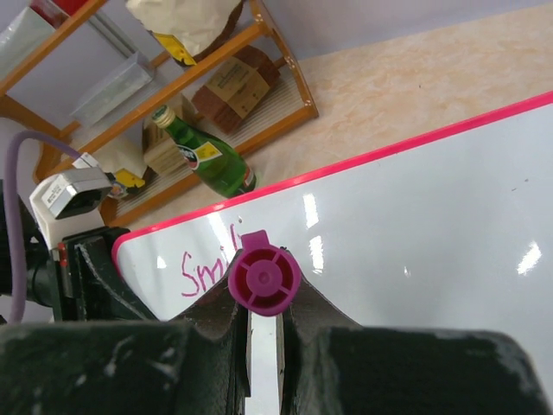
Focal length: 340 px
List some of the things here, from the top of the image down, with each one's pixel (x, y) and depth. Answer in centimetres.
beige bag: [190, 30], 46.2 cm
clear plastic container: [136, 72], 56.1 cm
brown cardboard box: [244, 79], 58.1 cm
wooden shelf rack: [290, 104], 58.3 cm
brown cardboard box: [162, 154], 62.8 cm
green glass bottle: [212, 160], 47.8 cm

